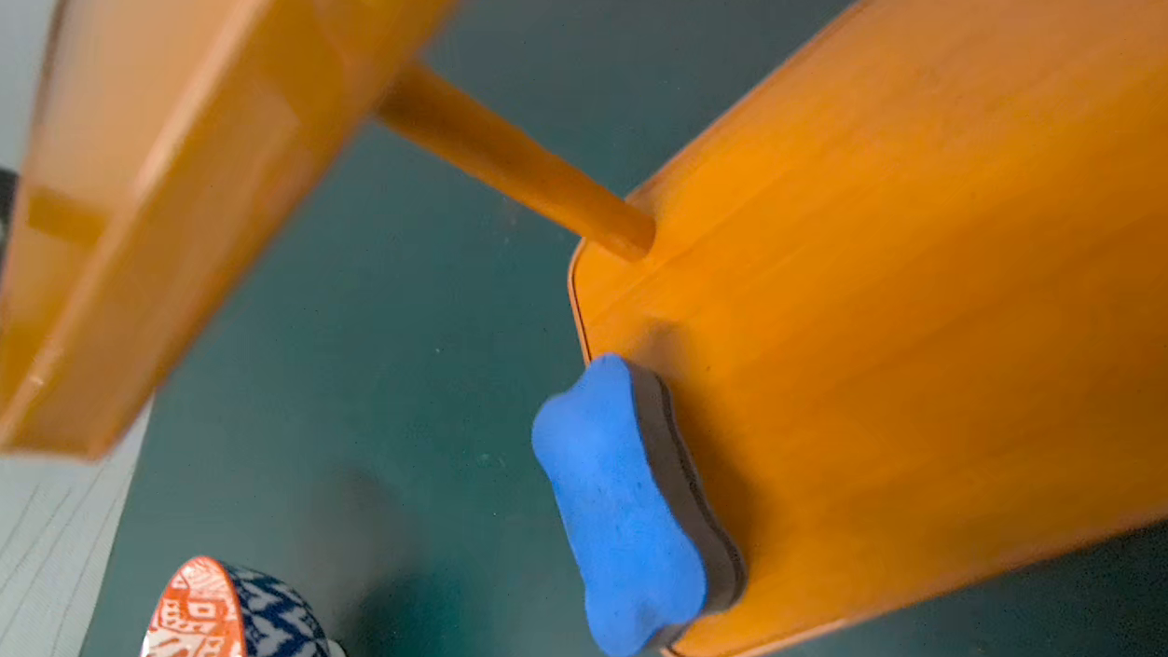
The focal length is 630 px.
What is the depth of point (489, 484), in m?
0.241
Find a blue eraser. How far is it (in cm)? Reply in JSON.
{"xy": [657, 557], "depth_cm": 15.4}
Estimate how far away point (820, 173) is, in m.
0.173
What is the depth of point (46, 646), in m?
0.523
